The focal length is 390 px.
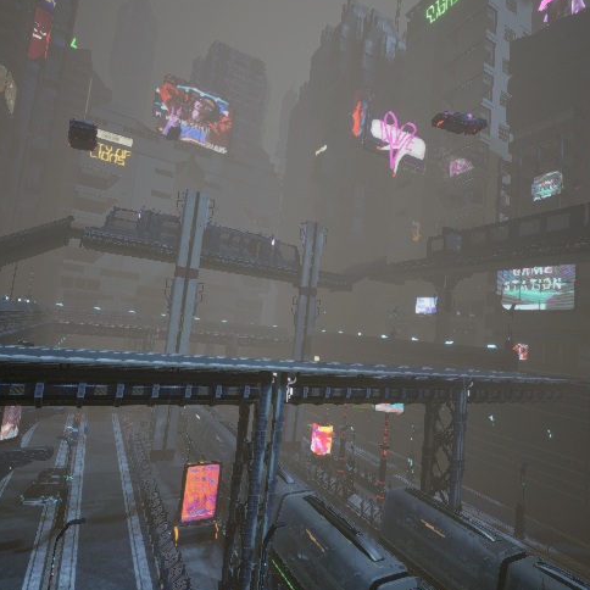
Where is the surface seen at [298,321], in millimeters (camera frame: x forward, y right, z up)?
(46151, 604, -3097)

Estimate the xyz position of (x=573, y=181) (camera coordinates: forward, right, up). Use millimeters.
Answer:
(43730, 33284, 13564)

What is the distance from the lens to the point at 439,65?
71.9 m

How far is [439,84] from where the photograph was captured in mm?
71215

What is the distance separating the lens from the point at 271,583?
21761 millimetres

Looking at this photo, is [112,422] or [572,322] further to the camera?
[112,422]

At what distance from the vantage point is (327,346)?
216ft

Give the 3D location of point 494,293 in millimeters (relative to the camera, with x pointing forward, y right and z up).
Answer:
(49908, 26763, 239)

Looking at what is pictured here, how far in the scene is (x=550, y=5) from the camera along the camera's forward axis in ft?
160

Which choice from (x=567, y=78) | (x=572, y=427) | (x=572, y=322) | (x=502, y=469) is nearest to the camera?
(x=572, y=427)

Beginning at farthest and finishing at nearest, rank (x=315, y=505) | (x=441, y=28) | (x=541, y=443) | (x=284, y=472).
(x=441, y=28), (x=541, y=443), (x=284, y=472), (x=315, y=505)

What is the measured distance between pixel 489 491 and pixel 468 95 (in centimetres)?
6185

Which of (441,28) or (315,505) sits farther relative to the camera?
(441,28)

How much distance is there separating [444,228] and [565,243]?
1217 cm

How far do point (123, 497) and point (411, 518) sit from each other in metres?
21.6

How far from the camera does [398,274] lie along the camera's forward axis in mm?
54632

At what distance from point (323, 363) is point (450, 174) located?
55703mm

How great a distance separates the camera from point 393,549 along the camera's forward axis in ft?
73.4

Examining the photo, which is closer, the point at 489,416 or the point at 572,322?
the point at 489,416

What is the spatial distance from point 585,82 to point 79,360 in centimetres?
5756

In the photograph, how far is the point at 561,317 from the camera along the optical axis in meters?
41.7

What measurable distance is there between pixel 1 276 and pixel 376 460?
8190 centimetres

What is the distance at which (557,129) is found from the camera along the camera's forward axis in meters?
45.8
